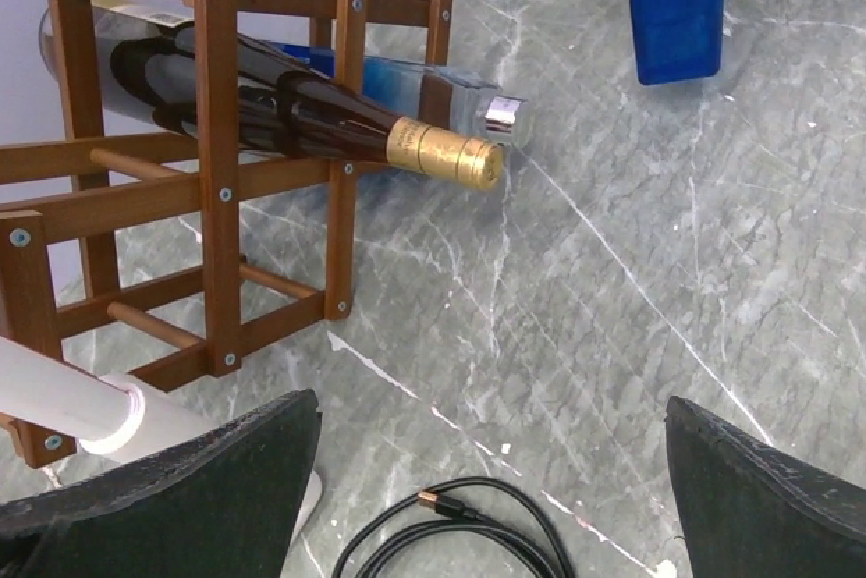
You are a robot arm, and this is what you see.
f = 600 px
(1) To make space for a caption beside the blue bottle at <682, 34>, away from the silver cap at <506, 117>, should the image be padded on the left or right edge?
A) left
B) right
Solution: B) right
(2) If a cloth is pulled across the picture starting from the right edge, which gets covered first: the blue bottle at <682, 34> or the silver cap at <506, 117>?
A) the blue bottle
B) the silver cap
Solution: A) the blue bottle
